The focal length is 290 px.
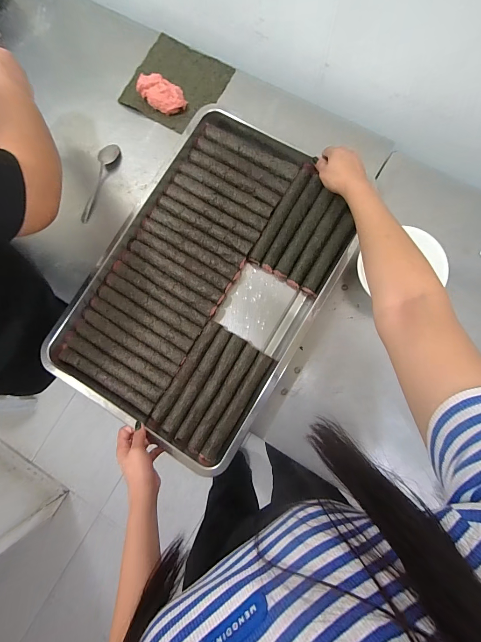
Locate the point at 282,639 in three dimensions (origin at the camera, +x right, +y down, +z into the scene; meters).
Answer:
(0.026, 0.196, 0.180)

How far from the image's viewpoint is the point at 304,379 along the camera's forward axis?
53.2 centimetres

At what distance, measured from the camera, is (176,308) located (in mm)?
542

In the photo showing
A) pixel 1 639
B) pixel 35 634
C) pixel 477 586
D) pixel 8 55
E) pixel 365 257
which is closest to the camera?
pixel 477 586

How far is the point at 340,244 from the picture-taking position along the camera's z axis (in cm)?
52.5

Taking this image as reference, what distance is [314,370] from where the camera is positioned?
1.754 feet

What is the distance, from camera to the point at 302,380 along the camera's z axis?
1.746ft

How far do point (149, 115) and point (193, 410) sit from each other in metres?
0.617

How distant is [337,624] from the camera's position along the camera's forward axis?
0.561ft

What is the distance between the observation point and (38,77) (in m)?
0.657

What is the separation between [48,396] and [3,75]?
4.269 ft

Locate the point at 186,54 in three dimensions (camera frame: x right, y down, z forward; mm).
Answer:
(-112, -553, 608)

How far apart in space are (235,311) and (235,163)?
0.950ft

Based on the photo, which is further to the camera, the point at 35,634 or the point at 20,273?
the point at 35,634

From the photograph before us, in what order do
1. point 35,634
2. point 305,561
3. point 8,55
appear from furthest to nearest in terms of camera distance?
1. point 35,634
2. point 8,55
3. point 305,561

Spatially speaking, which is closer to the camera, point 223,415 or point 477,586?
point 477,586

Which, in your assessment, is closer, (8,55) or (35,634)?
(8,55)

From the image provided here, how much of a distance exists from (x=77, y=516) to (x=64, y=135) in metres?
1.470

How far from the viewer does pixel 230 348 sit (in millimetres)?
523

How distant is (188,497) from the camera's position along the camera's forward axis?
1299 mm

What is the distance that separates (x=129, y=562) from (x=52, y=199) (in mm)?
506

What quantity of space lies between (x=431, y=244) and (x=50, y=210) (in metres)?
0.611

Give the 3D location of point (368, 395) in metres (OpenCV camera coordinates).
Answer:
(0.228, 0.133, 0.521)
